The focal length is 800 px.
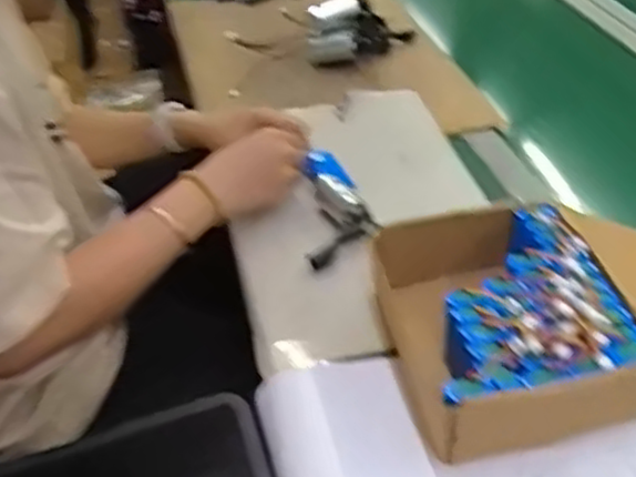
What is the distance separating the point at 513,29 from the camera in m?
1.941

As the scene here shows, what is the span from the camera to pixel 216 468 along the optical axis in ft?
2.360

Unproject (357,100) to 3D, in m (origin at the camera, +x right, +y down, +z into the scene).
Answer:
(0.050, -0.174, 1.000)

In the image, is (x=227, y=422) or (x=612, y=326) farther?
(x=227, y=422)

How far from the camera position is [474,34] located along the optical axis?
200.2 cm

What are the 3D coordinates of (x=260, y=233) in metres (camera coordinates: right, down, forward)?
(-0.055, -0.005, 0.808)

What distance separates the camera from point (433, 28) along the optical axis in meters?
2.011

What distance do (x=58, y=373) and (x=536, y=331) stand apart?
518mm

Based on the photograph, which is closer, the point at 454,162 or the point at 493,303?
the point at 493,303

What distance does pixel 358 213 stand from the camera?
2.666 ft

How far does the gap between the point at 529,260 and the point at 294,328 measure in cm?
23.0

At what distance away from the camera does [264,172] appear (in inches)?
31.20

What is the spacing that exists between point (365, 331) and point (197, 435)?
6.84 inches

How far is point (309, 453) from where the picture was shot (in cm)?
60.1

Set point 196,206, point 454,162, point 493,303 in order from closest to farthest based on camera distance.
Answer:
point 493,303 < point 196,206 < point 454,162

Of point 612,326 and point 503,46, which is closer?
point 612,326

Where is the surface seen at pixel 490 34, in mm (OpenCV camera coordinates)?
(439, -520, 1983)

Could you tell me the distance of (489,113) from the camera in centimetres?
105.2

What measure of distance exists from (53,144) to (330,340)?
0.335 metres

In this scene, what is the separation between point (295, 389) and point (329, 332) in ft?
0.411

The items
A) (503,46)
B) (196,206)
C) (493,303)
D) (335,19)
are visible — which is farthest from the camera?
(503,46)

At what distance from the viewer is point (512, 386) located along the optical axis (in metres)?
0.554

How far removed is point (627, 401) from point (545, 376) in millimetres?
78
